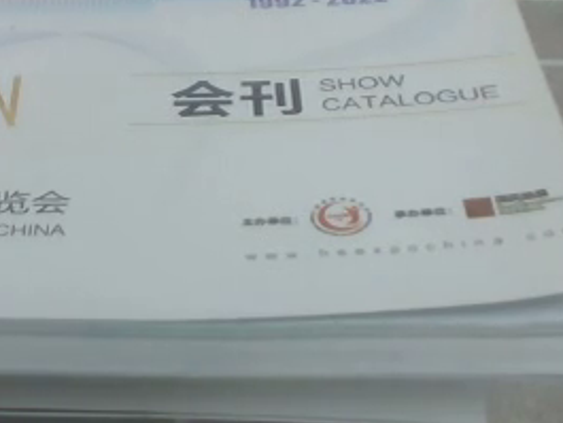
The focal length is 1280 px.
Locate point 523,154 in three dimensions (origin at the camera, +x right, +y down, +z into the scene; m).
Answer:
(0.048, -0.011, 0.265)

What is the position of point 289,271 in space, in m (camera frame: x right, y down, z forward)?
(0.002, 0.011, 0.239)

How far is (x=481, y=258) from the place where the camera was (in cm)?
24.2

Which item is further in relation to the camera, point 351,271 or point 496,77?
point 496,77

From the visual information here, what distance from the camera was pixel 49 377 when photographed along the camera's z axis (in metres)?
0.236

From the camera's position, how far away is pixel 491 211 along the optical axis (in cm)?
25.2

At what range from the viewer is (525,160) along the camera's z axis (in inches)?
10.36

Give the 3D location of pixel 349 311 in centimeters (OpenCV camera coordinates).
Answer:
(1.2, 1.8, 23.2)

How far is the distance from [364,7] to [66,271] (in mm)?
109

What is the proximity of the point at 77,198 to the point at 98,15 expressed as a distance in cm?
6.8

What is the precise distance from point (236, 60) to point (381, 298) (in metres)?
0.081

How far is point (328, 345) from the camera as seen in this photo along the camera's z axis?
0.234 meters

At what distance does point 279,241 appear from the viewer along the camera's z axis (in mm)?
245

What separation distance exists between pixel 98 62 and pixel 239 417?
87mm

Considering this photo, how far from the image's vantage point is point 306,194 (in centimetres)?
25.6

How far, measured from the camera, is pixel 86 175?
25.9cm

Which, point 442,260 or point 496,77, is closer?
point 442,260

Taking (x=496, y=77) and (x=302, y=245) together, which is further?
(x=496, y=77)

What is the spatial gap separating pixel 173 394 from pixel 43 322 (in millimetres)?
41

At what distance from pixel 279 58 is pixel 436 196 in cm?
5.8

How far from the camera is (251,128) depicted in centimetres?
27.3
